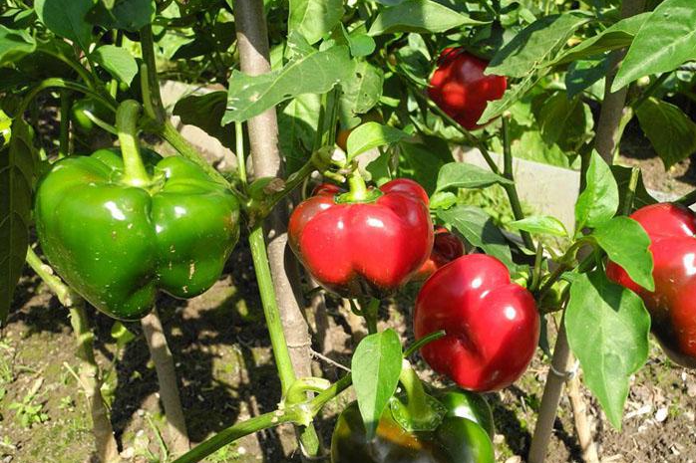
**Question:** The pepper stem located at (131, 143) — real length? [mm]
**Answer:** 43 millimetres.

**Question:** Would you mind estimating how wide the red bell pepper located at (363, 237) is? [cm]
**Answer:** Roughly 7.3 centimetres.

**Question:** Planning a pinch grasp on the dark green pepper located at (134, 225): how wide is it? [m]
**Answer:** It's about 0.102 metres across.

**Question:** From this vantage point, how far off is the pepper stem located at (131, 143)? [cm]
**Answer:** Roughly 52.6 centimetres.

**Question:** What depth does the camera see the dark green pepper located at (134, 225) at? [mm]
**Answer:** Depth: 530 millimetres.

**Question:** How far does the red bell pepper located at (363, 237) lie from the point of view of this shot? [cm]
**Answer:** Around 54.4 centimetres.

